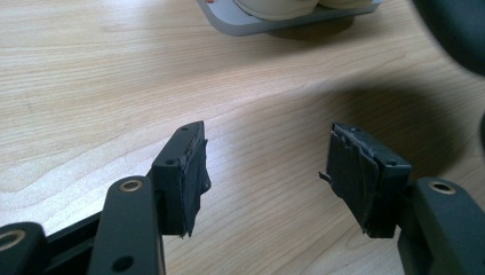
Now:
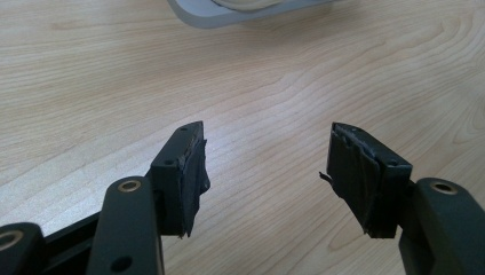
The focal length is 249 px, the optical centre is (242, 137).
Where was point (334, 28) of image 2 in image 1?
[356, 40]
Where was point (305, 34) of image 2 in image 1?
[328, 45]
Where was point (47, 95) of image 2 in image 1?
[96, 89]
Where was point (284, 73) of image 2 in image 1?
[307, 81]
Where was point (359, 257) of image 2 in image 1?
[376, 258]
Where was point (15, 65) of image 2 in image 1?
[70, 62]
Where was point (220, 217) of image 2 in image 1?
[246, 209]
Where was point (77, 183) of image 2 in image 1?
[119, 169]
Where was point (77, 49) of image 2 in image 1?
[122, 50]
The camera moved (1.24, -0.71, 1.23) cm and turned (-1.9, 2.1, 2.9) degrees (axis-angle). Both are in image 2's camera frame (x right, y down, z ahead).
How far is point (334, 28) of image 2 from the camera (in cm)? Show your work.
Same point in image 1: (356, 40)
Lens distortion: small
With the camera's turn undone = (356, 40) rotated by (1.9, -2.1, -2.9) degrees = (341, 27)
Disparity in x = 341 - 334 = 7 px, too small to triangulate
Estimated depth: about 26.7 cm
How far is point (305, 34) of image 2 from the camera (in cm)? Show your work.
Same point in image 1: (328, 45)
Lens distortion: small
With the camera's turn undone = (328, 45) rotated by (1.9, -2.1, -2.9) degrees = (314, 33)
Disparity in x = 314 - 305 = 9 px, too small to triangulate
Estimated depth: about 24.9 cm
